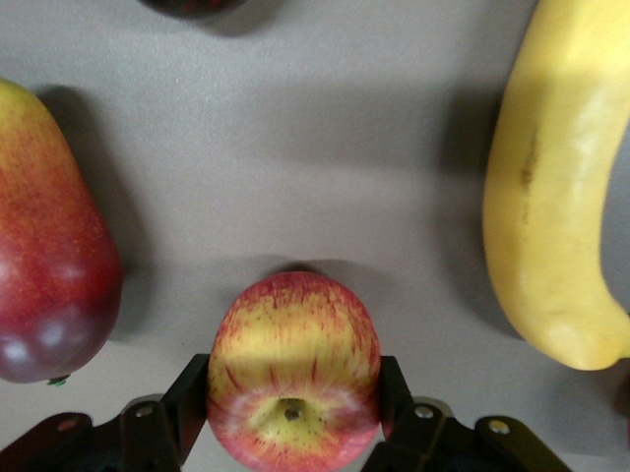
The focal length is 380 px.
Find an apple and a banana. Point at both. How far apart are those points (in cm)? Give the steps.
Apple: pixel (293, 366), depth ≈ 12.5 cm
Banana: pixel (565, 105), depth ≈ 12.3 cm
Difference in the image plane ≈ 12.3 cm
Depth difference = 12.5 - 12.3 = 0.2 cm
Total distance = sqrt(difference in the image plane^2 + depth difference^2) = sqrt(12.3^2 + 0.2^2) = 12.3 cm
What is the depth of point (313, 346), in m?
0.128
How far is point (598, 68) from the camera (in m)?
0.118
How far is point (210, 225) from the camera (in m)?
0.178
